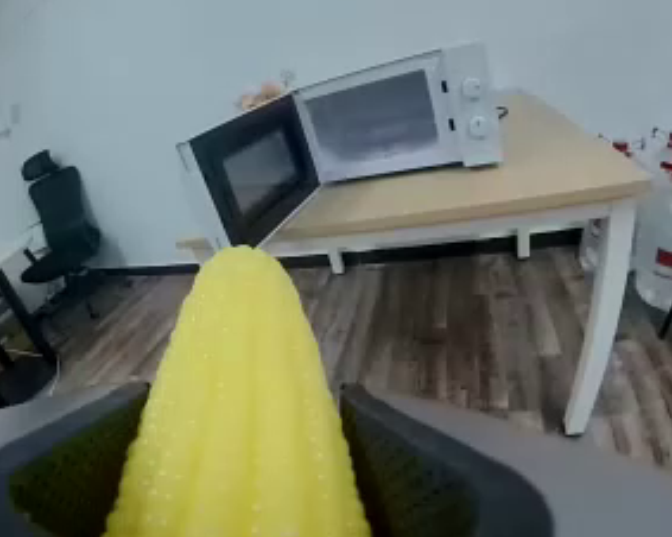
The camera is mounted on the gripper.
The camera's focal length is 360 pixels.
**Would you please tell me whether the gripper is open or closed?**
The gripper is closed around an object, with its jaws held apart by it.

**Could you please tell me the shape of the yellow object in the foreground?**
It is long and rounded, tapering to a blunt tip.

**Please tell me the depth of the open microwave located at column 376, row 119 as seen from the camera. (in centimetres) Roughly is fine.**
79 centimeters.

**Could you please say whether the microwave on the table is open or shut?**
The microwave is open.

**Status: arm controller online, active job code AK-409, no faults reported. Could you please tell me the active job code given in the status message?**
AK-409

